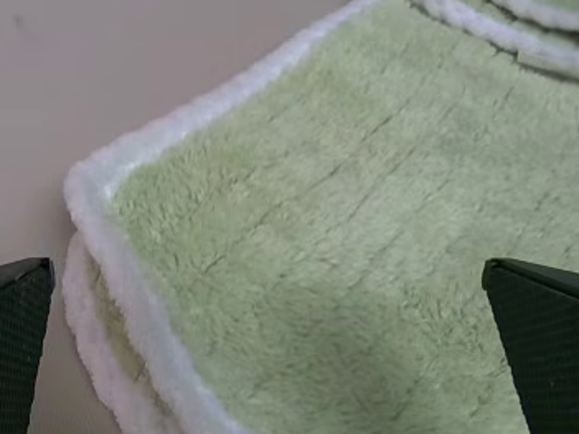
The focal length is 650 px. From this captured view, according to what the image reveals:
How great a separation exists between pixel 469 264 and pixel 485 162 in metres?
0.04

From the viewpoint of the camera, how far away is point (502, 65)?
0.688 feet

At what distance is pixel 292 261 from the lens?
0.14m

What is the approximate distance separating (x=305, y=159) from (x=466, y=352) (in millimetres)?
60

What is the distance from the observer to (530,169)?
183 millimetres

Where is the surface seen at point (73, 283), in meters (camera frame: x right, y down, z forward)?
(-0.044, 0.014, 0.128)

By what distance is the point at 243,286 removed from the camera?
0.14 metres

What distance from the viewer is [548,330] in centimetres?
9.1

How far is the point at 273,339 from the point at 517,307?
49 mm

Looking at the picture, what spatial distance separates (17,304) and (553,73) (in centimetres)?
18.1

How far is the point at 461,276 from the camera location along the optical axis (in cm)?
15.1

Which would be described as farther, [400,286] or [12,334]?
[400,286]

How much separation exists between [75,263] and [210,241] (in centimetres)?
2.9

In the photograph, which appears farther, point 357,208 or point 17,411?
point 357,208

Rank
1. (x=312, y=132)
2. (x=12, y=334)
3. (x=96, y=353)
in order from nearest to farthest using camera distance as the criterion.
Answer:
(x=12, y=334), (x=96, y=353), (x=312, y=132)

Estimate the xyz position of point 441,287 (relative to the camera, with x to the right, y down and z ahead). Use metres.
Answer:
(0.032, 0.016, 0.147)

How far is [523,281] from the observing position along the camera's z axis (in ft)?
0.32

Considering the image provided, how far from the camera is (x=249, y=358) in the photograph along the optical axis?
125mm

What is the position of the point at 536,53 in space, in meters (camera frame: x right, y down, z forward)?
(0.075, -0.050, 0.209)

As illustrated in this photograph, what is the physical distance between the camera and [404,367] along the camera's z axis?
0.428 ft

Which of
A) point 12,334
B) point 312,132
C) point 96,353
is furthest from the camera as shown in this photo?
point 312,132

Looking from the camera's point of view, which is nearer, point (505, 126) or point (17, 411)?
point (17, 411)

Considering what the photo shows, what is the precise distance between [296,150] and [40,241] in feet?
0.22
